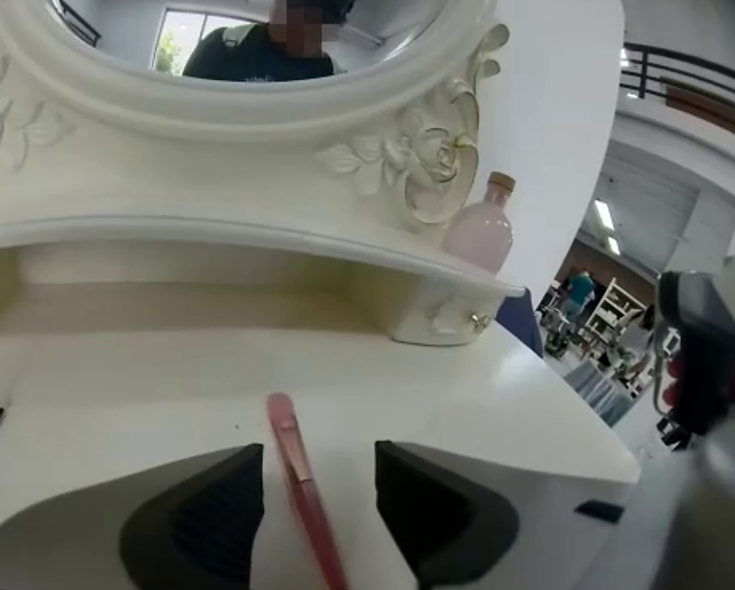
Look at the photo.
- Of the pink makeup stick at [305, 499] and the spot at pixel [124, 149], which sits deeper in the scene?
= spot at pixel [124, 149]
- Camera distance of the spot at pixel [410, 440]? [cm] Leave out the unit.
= 14.2
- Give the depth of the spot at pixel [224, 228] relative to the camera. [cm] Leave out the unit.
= 11.3
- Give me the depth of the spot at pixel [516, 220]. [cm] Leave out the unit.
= 48.4
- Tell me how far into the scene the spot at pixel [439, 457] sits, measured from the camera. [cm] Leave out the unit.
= 7.2
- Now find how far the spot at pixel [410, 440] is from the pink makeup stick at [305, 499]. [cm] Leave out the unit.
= 8.0
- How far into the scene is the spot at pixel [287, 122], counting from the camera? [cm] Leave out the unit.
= 18.2
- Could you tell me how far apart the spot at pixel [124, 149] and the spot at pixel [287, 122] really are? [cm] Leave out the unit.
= 14.1
